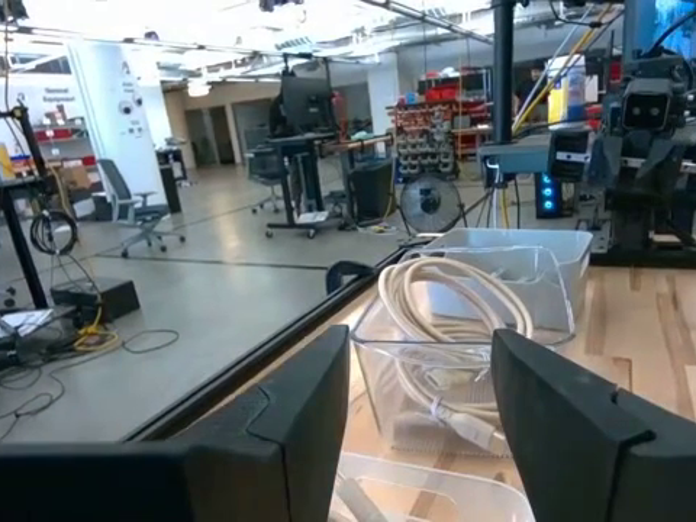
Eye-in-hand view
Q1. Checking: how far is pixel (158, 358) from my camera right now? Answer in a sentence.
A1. Along the camera's viewing axis, pixel (158, 358) is 227.4 cm out.

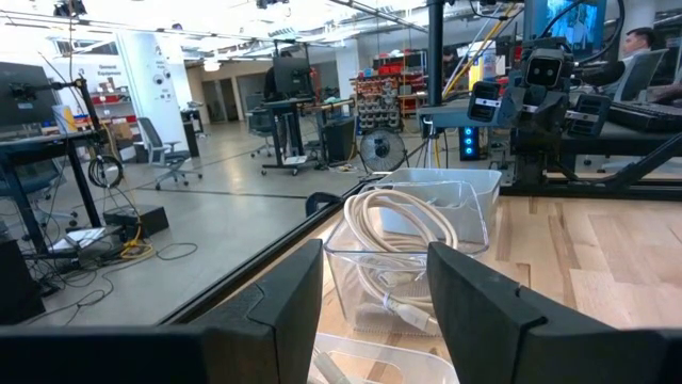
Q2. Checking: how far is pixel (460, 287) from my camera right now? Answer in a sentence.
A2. Along the camera's viewing axis, pixel (460, 287) is 8.1 cm out.

